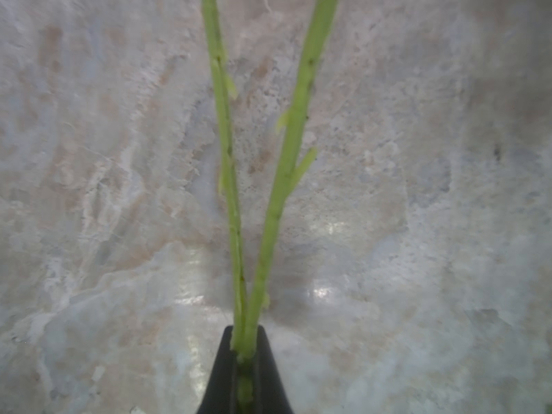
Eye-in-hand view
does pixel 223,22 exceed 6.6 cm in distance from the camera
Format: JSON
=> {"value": true}
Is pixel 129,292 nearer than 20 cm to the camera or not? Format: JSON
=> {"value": true}
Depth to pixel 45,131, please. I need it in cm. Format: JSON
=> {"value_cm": 9.0}
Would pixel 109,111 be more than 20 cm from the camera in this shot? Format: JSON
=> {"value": false}
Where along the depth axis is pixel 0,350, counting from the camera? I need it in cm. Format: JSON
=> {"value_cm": 10.7}
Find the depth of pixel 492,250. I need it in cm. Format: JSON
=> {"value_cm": 11.4}
